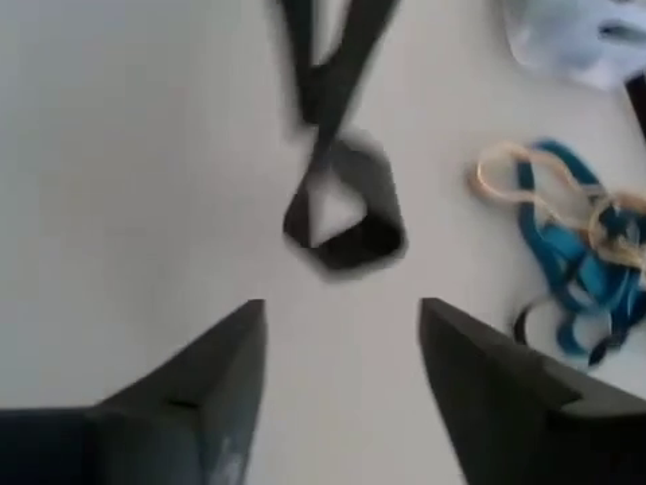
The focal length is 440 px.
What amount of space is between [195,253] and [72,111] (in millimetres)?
118

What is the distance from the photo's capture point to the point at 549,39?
1.262 feet

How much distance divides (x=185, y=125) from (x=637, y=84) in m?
0.439

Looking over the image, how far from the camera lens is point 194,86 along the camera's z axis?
295 mm

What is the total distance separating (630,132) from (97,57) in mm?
463

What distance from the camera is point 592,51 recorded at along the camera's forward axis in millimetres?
390

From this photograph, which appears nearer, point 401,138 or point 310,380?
point 310,380

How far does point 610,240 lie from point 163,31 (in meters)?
0.360

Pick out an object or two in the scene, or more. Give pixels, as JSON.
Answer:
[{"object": "black rubber band", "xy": [341, 214]}]

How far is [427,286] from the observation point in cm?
29.3

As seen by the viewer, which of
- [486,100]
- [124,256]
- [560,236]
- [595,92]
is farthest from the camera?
[595,92]

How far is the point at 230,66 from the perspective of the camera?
0.311 m

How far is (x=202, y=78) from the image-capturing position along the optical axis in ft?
0.981

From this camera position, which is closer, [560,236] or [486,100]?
[560,236]

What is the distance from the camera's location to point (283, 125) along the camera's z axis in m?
0.305

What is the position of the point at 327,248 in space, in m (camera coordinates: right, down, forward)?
(0.001, 0.002, 0.117)

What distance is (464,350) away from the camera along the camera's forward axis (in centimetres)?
8.2

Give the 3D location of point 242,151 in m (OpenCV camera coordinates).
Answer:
(-0.053, -0.060, 0.288)
